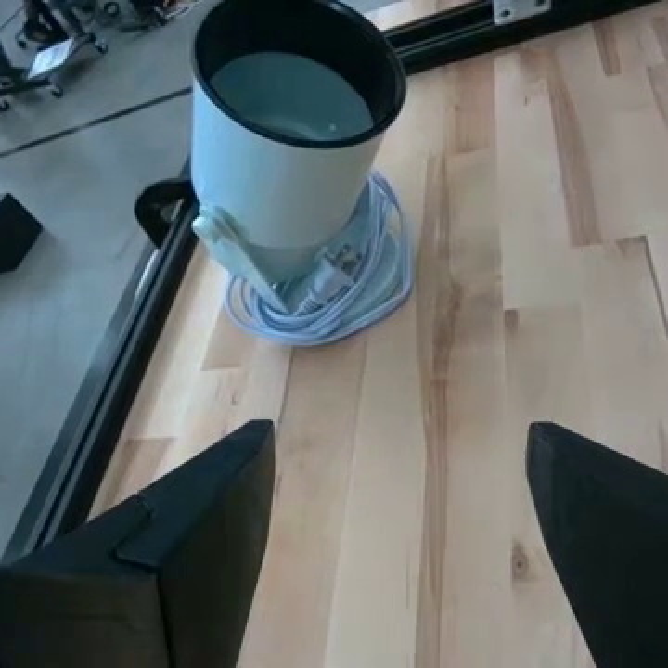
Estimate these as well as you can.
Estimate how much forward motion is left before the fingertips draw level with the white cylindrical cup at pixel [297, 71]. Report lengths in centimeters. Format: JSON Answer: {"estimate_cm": 30.5}
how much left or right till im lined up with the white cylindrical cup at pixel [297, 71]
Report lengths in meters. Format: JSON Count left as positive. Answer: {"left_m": 0.041}
